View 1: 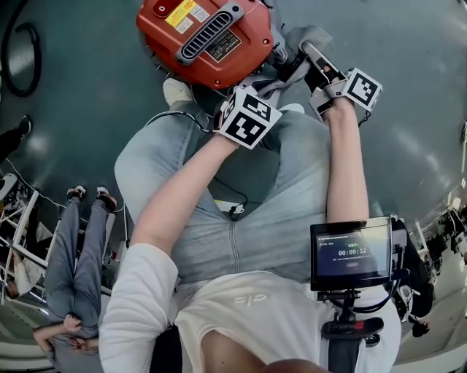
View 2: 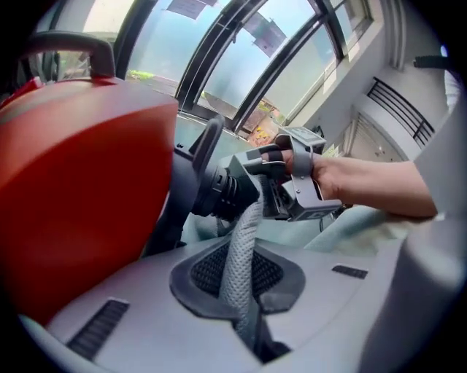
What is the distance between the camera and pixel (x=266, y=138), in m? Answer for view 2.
1.44 metres
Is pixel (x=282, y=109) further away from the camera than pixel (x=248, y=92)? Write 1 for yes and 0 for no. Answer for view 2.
1
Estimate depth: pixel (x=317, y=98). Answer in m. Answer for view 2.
1.35 metres
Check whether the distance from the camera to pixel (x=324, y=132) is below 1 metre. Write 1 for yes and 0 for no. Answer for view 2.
0
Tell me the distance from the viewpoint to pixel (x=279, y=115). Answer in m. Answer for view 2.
1.67 metres
